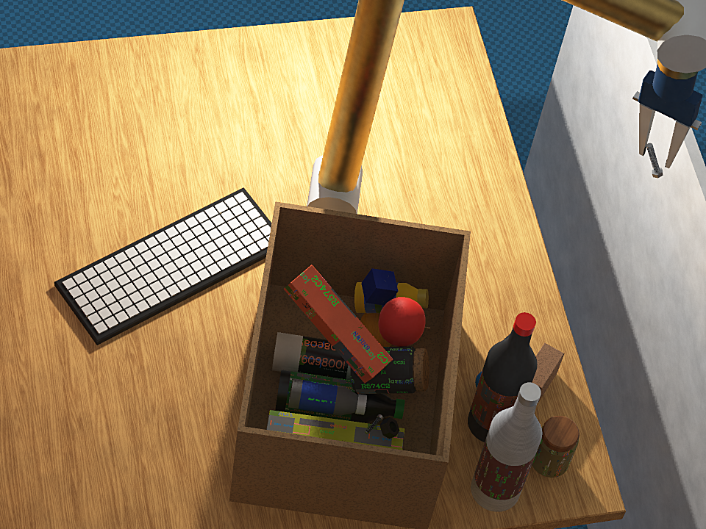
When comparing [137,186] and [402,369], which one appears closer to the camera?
[402,369]

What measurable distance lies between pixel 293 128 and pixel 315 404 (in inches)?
23.38

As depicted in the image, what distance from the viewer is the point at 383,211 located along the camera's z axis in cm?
328.8

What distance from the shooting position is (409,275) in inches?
122.75

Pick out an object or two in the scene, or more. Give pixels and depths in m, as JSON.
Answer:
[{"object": "block", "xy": [379, 286], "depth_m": 3.010}, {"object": "bolt", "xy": [654, 161], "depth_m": 2.973}]

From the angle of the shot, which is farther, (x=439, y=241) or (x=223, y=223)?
(x=223, y=223)

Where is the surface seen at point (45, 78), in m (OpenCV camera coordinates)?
(-0.522, -0.315, 3.366)

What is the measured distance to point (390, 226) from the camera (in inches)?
118.62

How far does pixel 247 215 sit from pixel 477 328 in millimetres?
418

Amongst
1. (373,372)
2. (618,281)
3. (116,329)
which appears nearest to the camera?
(373,372)

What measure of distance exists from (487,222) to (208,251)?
0.472m

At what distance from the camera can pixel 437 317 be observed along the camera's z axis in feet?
10.437

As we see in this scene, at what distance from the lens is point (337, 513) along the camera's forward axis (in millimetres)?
2962

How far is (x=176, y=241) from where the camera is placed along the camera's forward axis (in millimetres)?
3192

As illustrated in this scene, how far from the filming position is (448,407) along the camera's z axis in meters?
2.841

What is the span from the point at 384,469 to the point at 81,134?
85.9 cm

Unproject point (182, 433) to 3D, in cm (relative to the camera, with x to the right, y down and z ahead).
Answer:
(-26.0, 25.7, 302.2)

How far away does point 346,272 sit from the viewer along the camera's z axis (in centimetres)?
312.9
